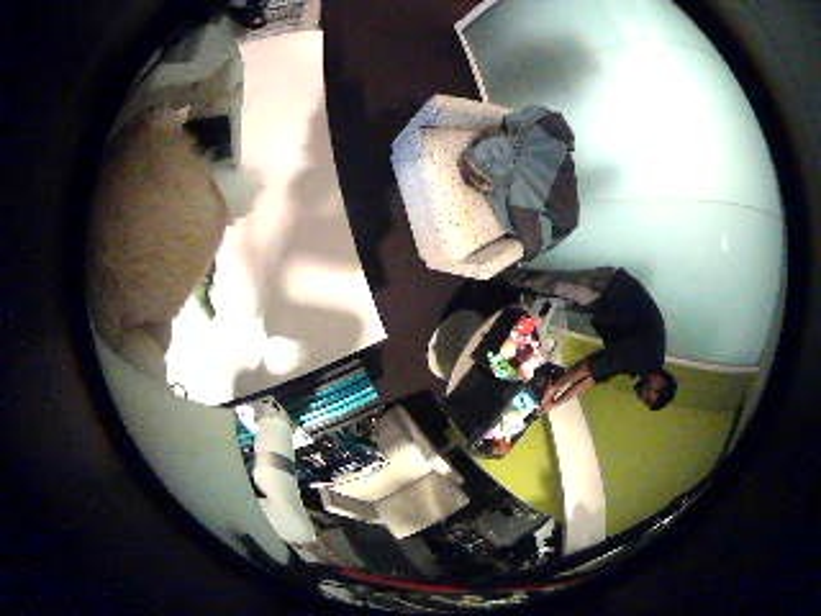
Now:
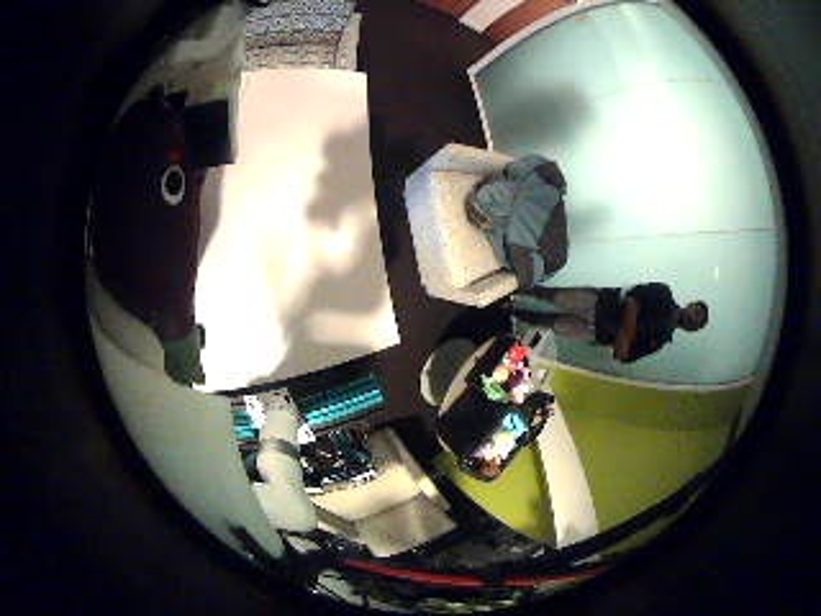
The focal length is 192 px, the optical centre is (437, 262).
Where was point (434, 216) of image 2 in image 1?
[427, 180]
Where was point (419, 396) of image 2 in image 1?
[427, 370]
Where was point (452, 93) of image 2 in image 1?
[437, 49]
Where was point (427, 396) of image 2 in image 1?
[435, 371]
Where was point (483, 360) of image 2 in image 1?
[490, 336]
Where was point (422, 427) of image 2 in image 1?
[432, 401]
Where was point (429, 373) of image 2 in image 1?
[435, 348]
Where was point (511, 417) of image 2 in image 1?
[521, 396]
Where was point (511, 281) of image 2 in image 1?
[517, 248]
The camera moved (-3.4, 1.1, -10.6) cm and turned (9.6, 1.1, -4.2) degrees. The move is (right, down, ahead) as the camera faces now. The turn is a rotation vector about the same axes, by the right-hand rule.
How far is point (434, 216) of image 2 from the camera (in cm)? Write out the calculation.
Match in image 1: (427, 180)
Lens distortion: small
With the camera's turn undone = (427, 180) rotated by (-9.6, -1.1, 4.2) degrees = (429, 215)
Disparity in x = 429 - 434 = -5 px, too small to triangulate
Depth by eye ≈ 97.8 cm
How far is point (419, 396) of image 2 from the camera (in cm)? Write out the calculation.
Match in image 1: (427, 370)
Lens distortion: too large to triangulate
Depth by eye ≈ 136.2 cm
